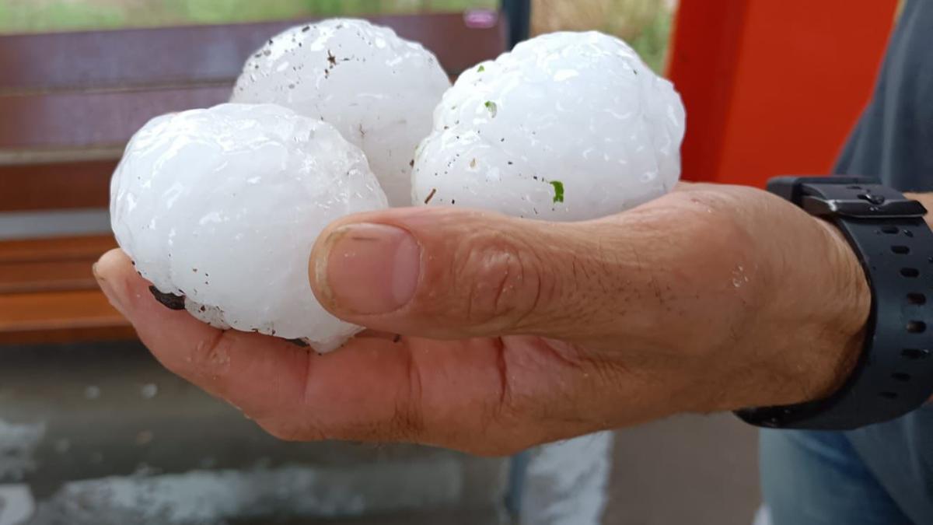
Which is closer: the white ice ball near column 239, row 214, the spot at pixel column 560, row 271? The spot at pixel column 560, row 271.
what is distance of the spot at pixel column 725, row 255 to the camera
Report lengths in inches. 8.6 in.
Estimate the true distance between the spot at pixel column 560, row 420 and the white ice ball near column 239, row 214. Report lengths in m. 0.098 m.
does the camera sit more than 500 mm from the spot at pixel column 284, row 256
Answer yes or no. No.
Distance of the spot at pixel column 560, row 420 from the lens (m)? 0.258 m.
